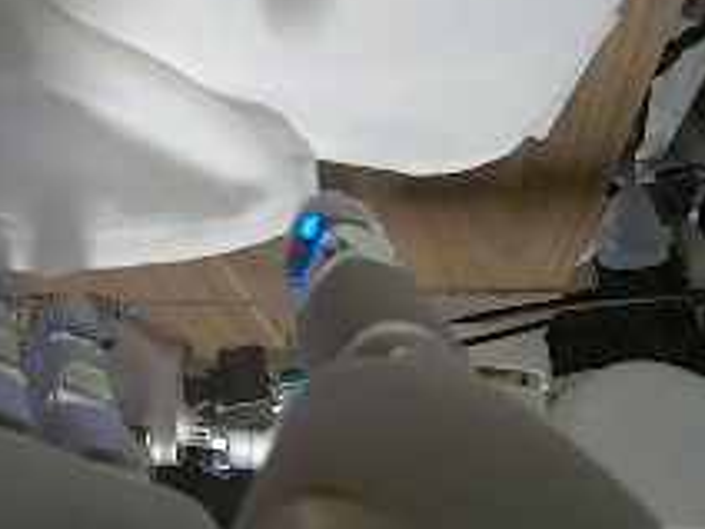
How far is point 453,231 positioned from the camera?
0.442 m

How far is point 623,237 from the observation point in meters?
1.888

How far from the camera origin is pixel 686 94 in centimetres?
161.5

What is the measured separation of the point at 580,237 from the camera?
1.472ft

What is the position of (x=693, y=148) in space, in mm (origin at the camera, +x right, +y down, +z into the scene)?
(606, -207, 1647)

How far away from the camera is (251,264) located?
0.510 meters

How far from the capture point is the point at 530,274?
504mm

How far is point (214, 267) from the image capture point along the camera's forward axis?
0.516 m

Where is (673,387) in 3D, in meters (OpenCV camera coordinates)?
(0.119, 0.045, 0.345)

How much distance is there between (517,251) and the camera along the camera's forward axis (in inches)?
18.51

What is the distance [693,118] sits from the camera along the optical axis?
5.378ft

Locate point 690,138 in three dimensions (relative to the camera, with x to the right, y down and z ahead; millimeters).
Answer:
(603, -226, 1652)
